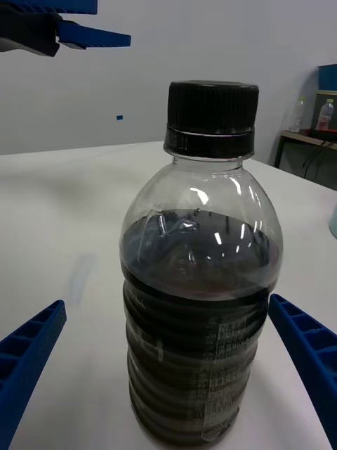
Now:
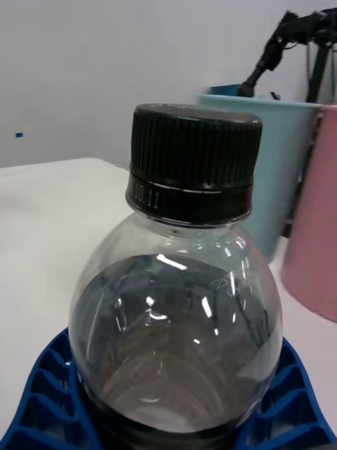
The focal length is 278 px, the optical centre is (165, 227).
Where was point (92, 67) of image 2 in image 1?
[194, 48]
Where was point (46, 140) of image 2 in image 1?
[143, 123]
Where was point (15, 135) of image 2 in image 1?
[117, 117]
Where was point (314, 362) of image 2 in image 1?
out of view
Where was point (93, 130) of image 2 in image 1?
hidden
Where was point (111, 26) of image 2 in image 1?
[218, 1]
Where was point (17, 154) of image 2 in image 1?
[116, 136]
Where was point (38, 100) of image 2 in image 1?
[140, 83]
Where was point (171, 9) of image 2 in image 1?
out of view
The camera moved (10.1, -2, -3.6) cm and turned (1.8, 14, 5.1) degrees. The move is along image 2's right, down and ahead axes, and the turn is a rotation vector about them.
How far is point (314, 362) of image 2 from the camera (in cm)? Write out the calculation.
Same point in image 1: out of view, so can't triangulate
Depth by eye: about 26.3 cm
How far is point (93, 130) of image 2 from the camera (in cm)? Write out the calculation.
Same point in image 1: hidden, so can't triangulate
Depth by eye: about 142.3 cm
